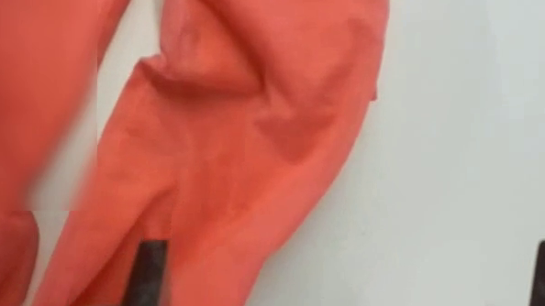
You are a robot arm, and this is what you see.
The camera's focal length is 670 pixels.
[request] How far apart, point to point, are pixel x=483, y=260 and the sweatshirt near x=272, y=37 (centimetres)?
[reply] 14.1
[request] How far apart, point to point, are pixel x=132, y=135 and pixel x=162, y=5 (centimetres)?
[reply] 5.8
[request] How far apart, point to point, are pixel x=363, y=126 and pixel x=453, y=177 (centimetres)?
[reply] 4.7
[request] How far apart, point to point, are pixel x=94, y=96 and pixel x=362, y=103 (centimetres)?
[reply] 11.7
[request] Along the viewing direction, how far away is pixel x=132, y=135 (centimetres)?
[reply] 29.4
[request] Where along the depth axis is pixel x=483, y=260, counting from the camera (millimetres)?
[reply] 312
